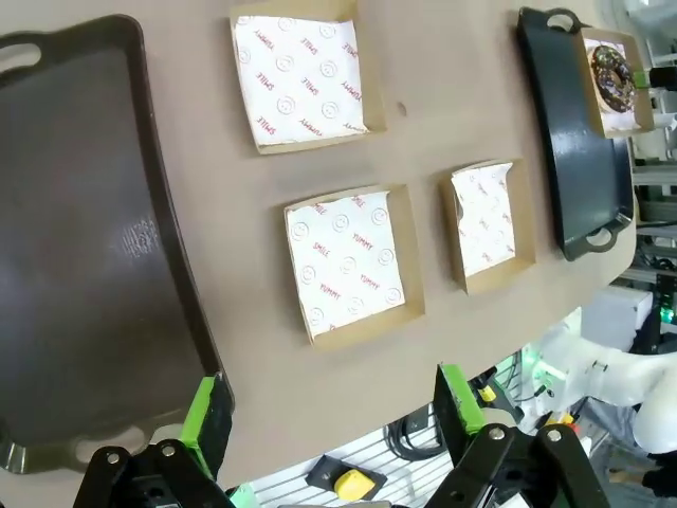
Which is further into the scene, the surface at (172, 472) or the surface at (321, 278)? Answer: surface at (321, 278)
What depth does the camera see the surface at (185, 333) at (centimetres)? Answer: 33.0
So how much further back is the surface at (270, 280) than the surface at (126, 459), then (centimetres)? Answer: 28.0
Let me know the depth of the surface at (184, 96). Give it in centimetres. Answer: 30.6
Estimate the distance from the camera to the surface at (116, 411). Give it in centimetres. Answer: 30.8
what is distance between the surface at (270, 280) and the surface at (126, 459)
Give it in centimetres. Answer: 28.2
